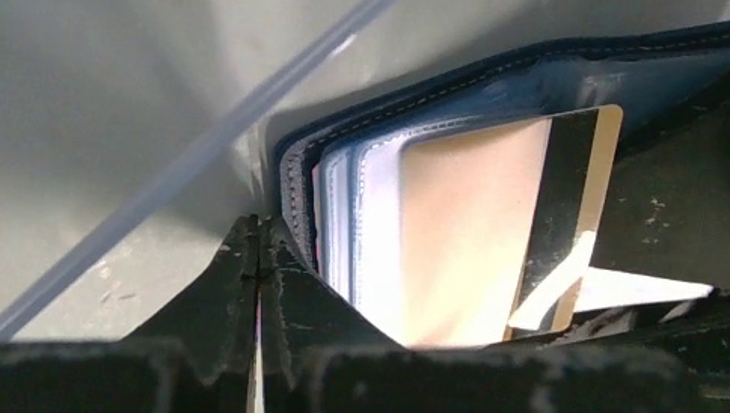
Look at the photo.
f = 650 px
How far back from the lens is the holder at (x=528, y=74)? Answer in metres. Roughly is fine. 0.16 m.
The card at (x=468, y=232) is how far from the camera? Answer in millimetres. 173 mm.
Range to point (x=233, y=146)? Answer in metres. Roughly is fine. 0.13 m.
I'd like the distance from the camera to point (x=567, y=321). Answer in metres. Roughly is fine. 0.21 m.
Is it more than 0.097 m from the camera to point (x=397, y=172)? Yep.
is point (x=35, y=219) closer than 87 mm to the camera Nope.
